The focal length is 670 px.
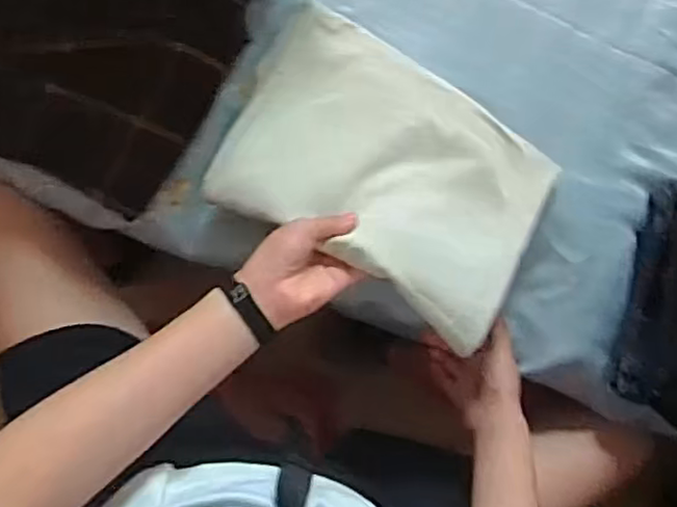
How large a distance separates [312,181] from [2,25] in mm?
298

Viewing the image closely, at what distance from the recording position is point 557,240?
67.2cm

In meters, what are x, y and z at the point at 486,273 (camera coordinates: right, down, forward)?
(0.126, 0.014, 0.578)

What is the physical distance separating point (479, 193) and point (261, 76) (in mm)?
230

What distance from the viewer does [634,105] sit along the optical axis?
27.99 inches

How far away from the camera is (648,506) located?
940mm

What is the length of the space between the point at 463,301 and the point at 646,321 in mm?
232

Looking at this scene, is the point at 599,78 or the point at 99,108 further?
the point at 599,78

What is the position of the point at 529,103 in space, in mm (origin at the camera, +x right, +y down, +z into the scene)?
(208, -165, 713)

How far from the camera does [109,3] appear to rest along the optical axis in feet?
1.86

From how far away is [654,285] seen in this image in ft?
2.21

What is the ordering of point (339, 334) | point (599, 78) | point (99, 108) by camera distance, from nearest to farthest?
point (99, 108), point (599, 78), point (339, 334)

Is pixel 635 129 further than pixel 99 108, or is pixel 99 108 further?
pixel 635 129

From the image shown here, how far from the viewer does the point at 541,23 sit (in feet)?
2.27

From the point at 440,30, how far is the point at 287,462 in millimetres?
450

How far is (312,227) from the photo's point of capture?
0.53 m

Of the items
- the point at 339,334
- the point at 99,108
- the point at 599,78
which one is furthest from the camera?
the point at 339,334

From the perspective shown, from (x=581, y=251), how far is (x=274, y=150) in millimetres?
322

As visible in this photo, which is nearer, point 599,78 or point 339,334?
point 599,78

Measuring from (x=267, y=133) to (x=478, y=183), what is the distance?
19.9 cm

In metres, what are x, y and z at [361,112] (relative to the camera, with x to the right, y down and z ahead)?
(0.020, -0.128, 0.588)

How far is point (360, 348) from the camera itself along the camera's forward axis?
106.7cm

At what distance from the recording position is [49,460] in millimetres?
425
